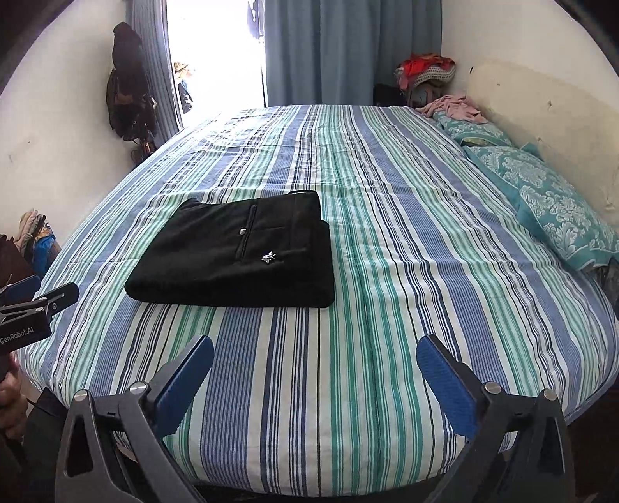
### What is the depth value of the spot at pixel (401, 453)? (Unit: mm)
164mm

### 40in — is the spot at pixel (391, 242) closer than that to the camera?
yes

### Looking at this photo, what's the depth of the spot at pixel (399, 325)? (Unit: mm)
282mm

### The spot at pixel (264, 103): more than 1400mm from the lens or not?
yes

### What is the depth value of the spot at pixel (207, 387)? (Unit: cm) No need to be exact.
22cm

